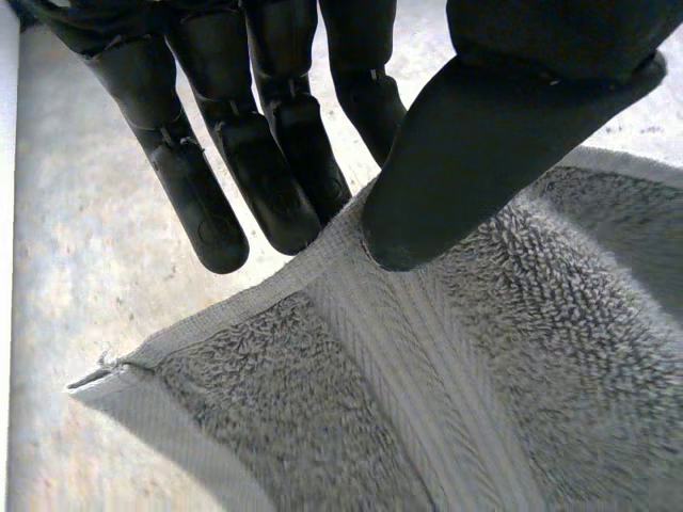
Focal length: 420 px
<question>Compare the depth of the spot at x=159, y=466 and the spot at x=164, y=214; which is closer to the camera? Reply in plain English.</question>
<answer>For the spot at x=159, y=466 versus the spot at x=164, y=214, closer to the camera is the spot at x=159, y=466.</answer>
<question>How far off is the spot at x=72, y=474 from whoever took this picture? In meters, please. No need to be exact. Reply in plain English.</question>
<answer>The spot at x=72, y=474 is at a depth of 0.48m.</answer>
<question>How far does the spot at x=56, y=467 lie from the point of view of this shot? In meters, please. No need to be exact. Reply in plain English.</question>
<answer>The spot at x=56, y=467 has a depth from the camera of 0.49m.</answer>
<question>From this vantage point, how far off is the spot at x=58, y=396? In meters, please. No need to be exact. Reply in plain English.</question>
<answer>Measured from the camera, the spot at x=58, y=396 is 0.54m away.</answer>
<question>Where along the depth axis is the spot at x=18, y=424, counting from the camera? In meters, please. No need to be exact. Reply in plain English.</question>
<answer>The spot at x=18, y=424 has a depth from the camera of 0.52m.</answer>
<question>Quick one: depth of the spot at x=58, y=336? In meters, please. No need to be exact. Reply in plain English.</question>
<answer>Relative to the camera, the spot at x=58, y=336 sits at a depth of 0.58m.</answer>
<question>Estimate the true distance between the spot at x=164, y=214 and the spot at x=58, y=336. In meters, please. No need to be exact. Reply in plain English.</question>
<answer>The spot at x=58, y=336 lies at a distance from the spot at x=164, y=214 of about 0.23m.</answer>
